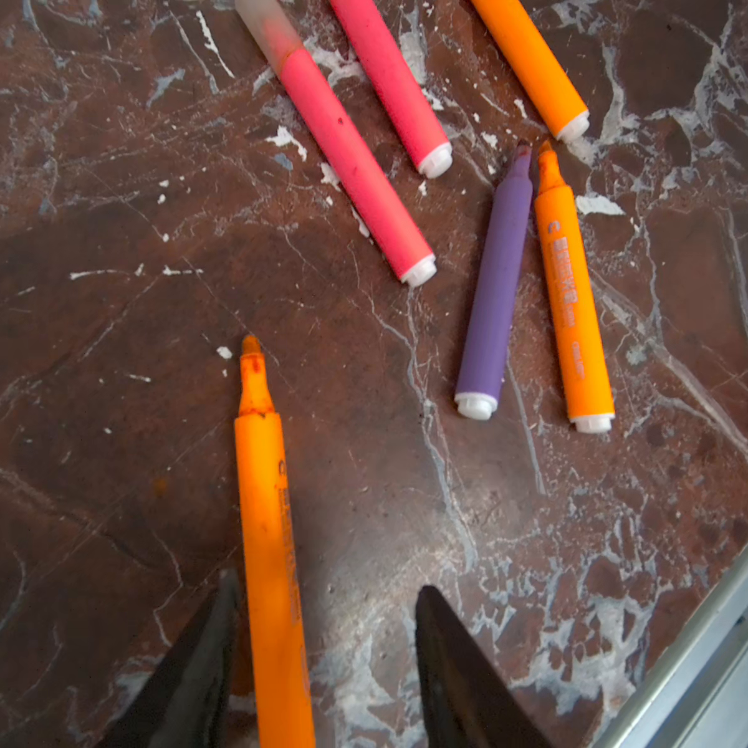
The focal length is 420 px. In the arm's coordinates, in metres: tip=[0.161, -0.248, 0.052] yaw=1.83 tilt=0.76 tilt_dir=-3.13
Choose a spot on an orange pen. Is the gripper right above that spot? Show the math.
Orange pen: pixel (271, 575)
Going straight down, the gripper lands at: (296, 585)
Gap right in the image: about -0.007 m
Gap up in the image: about 0.003 m
Image right, in the arm's axes = (cos(yaw), sin(yaw)) = (cos(1.83), sin(1.83)) = (-0.256, 0.967)
Image up, in the arm's axes = (-sin(yaw), cos(yaw)) = (-0.967, -0.256)
Move = gap right * image right + gap up * image up = -0.007 * (-0.256, 0.967) + 0.003 * (-0.967, -0.256) = (-0.001, -0.008) m
Goal = tip + move = (0.161, -0.248) + (-0.001, -0.008) = (0.160, -0.256) m
Length of the move = sqrt((-0.001)^2 + (-0.008)^2) = 0.008 m
Lined up (within 0.02 m)? 0.008 < 0.02, so yes
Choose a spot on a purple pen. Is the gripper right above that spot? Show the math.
Purple pen: pixel (487, 341)
Going straight down, the gripper lands at: (296, 585)
Gap right in the image: about 0.072 m
Gap up in the image: about 0.076 m
Image right, in the arm's axes = (cos(yaw), sin(yaw)) = (cos(1.83), sin(1.83)) = (-0.256, 0.967)
Image up, in the arm's axes = (-sin(yaw), cos(yaw)) = (-0.967, -0.256)
Move = gap right * image right + gap up * image up = 0.072 * (-0.256, 0.967) + 0.076 * (-0.967, -0.256) = (-0.092, 0.050) m
Goal = tip + move = (0.161, -0.248) + (-0.092, 0.050) = (0.069, -0.198) m
Length of the move = sqrt((-0.092)^2 + 0.050^2) = 0.105 m
Lined up (within 0.02 m)? 0.105 >= 0.02, so no
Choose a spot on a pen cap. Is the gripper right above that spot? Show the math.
Pen cap: pixel (279, 42)
Going straight down, the gripper lands at: (296, 585)
Gap right in the image: about -0.010 m
Gap up in the image: about 0.188 m
Image right, in the arm's axes = (cos(yaw), sin(yaw)) = (cos(1.83), sin(1.83)) = (-0.256, 0.967)
Image up, in the arm's axes = (-sin(yaw), cos(yaw)) = (-0.967, -0.256)
Move = gap right * image right + gap up * image up = -0.010 * (-0.256, 0.967) + 0.188 * (-0.967, -0.256) = (-0.179, -0.058) m
Goal = tip + move = (0.161, -0.248) + (-0.179, -0.058) = (-0.018, -0.306) m
Length of the move = sqrt((-0.179)^2 + (-0.058)^2) = 0.188 m
Lined up (within 0.02 m)? 0.188 >= 0.02, so no
